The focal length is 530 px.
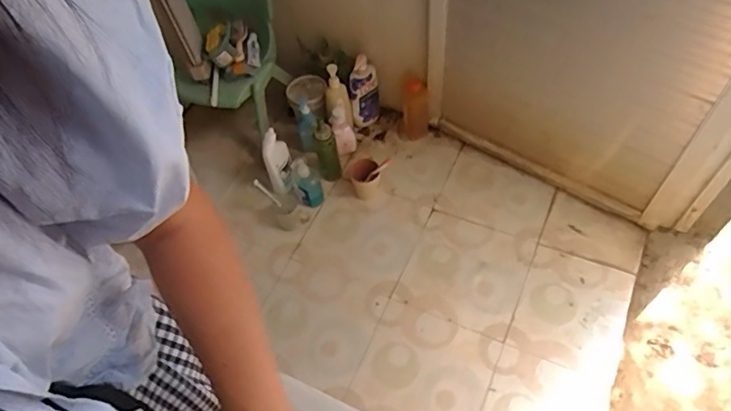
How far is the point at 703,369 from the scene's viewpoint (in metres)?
1.20

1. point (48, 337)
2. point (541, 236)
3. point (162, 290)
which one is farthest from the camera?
point (541, 236)

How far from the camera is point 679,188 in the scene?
4.008 ft

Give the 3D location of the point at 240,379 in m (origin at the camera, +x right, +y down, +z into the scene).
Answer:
(-0.090, 0.126, 0.382)

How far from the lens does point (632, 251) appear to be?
4.361ft

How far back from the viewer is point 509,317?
127.5 centimetres

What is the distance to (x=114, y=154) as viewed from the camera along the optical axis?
25.1cm

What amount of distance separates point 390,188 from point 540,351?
58.5 centimetres

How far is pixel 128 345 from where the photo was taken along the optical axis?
429mm

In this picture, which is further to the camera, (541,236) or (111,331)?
(541,236)

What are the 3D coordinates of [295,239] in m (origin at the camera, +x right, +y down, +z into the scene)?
(-0.193, 0.095, 1.454)

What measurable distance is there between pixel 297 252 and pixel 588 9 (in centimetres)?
90.2

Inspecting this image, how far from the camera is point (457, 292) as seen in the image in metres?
1.32

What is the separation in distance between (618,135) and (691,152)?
149mm

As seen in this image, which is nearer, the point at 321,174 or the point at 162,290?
the point at 162,290

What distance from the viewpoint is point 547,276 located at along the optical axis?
132.6 centimetres

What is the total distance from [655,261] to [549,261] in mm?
256

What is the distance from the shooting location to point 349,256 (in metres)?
1.42

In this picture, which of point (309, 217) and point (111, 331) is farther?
point (309, 217)

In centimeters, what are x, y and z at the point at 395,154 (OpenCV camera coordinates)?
(8.8, -15.3, 157.2)

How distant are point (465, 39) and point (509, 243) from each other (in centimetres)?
53.1

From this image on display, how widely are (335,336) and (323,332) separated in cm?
3.4

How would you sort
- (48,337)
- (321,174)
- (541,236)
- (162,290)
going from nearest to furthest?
(48,337) → (162,290) → (541,236) → (321,174)
